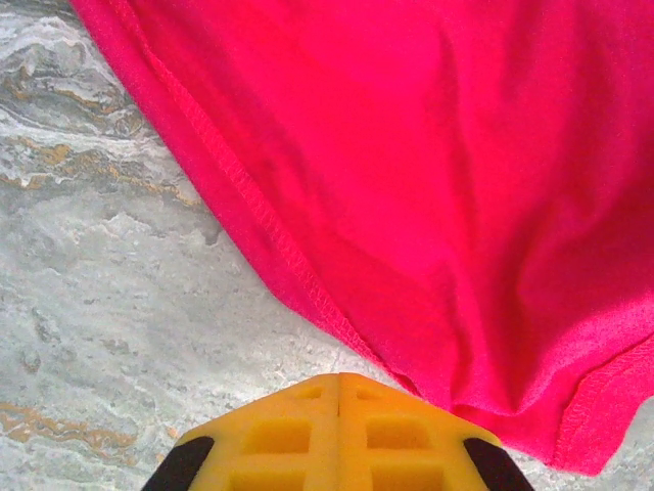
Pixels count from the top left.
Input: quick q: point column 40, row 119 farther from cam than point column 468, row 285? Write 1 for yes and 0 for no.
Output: 0
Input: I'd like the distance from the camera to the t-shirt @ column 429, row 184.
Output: 5.6 inches.
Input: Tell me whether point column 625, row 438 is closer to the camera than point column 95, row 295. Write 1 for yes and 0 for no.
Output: 0
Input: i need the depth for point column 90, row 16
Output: 4.5 inches.
